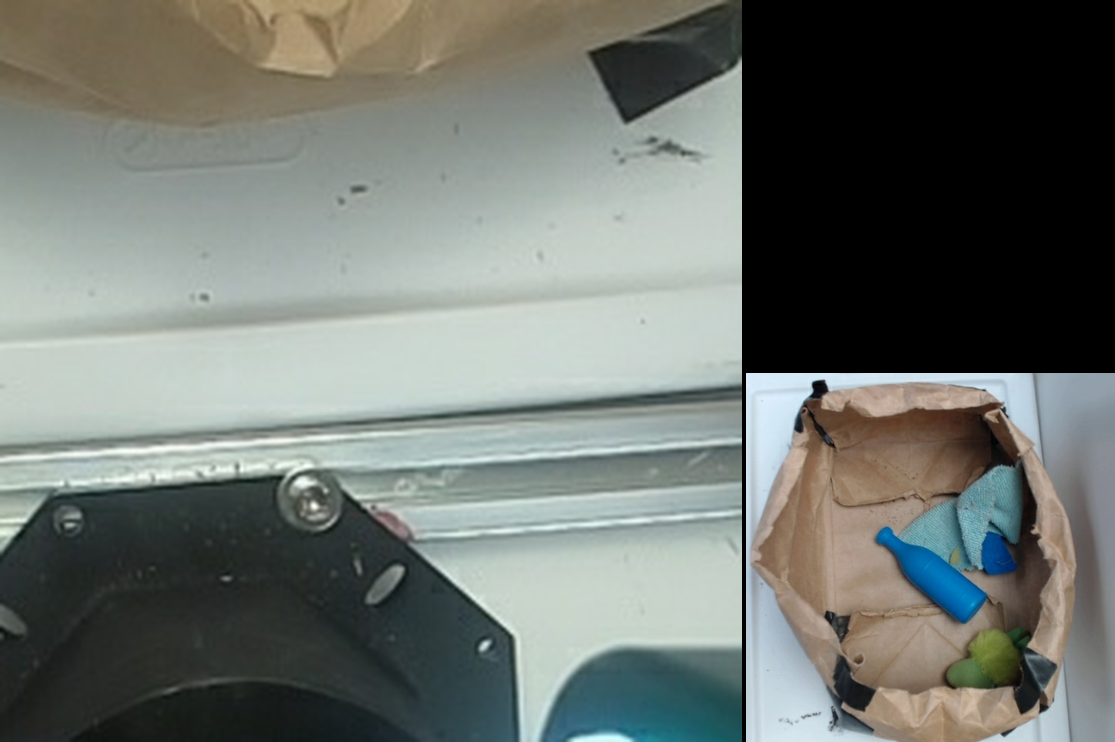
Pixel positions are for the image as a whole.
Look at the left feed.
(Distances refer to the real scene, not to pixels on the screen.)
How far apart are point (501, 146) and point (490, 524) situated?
89mm

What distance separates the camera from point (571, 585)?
28.7cm

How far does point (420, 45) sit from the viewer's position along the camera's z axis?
0.487 ft

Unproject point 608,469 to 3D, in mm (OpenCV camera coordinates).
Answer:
(56, 23, 282)

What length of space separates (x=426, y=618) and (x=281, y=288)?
0.084 meters

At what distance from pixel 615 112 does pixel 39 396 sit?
0.151 meters

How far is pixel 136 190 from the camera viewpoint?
0.842 ft

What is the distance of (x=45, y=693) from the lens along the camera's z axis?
219 millimetres

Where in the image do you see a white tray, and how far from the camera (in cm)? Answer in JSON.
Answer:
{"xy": [170, 264], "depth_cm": 25.9}

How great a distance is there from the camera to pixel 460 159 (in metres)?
0.272

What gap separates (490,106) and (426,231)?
0.033 metres

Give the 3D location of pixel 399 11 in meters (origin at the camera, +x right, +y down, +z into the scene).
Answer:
(0.004, -0.045, 0.143)

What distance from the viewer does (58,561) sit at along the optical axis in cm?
25.1

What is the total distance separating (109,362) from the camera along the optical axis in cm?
25.6

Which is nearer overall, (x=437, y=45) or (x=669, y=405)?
(x=437, y=45)

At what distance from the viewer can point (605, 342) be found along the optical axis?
279mm

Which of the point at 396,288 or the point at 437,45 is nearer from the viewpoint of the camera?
the point at 437,45
